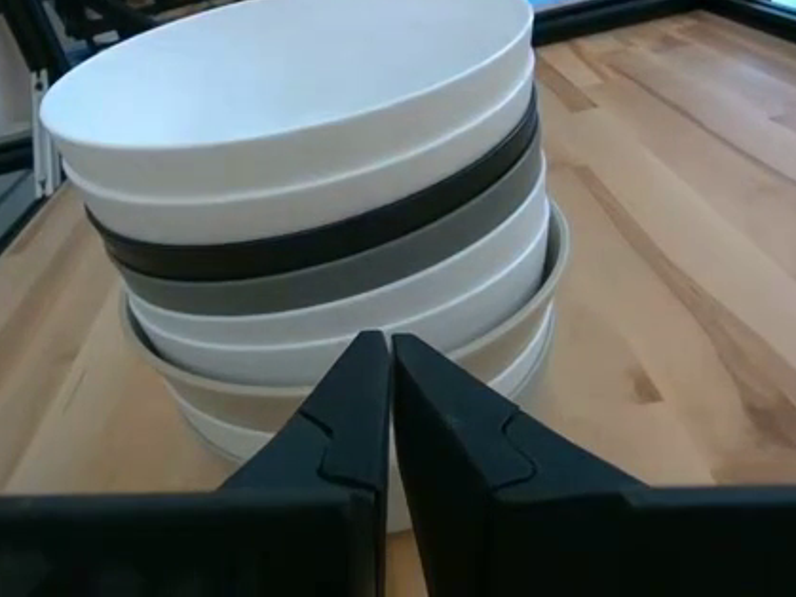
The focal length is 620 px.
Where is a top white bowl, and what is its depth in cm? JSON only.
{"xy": [259, 71], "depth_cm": 22.1}
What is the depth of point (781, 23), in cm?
55.9
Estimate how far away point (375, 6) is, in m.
0.225
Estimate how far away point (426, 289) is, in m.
0.172
